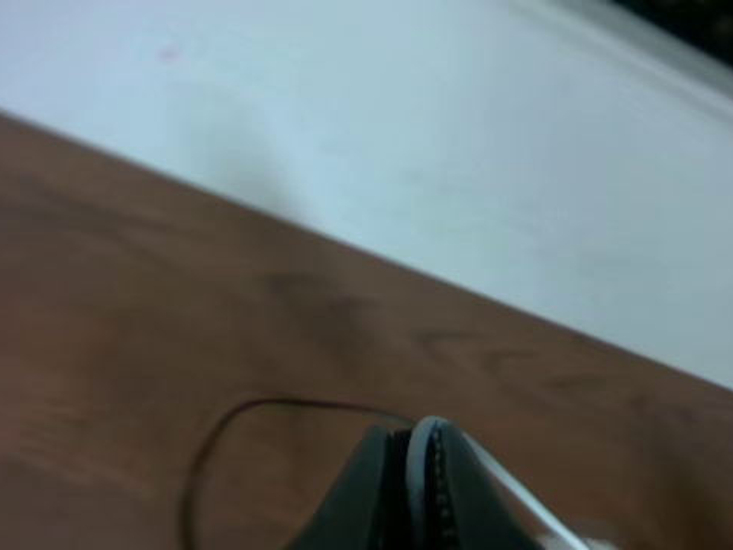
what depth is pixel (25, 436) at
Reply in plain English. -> About 450 millimeters from the camera.
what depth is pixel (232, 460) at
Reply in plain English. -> About 488 millimeters from the camera.
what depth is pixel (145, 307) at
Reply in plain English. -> About 552 millimeters from the camera.
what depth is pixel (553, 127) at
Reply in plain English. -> About 488 millimeters from the camera.
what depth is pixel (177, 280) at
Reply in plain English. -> About 584 millimeters from the camera.
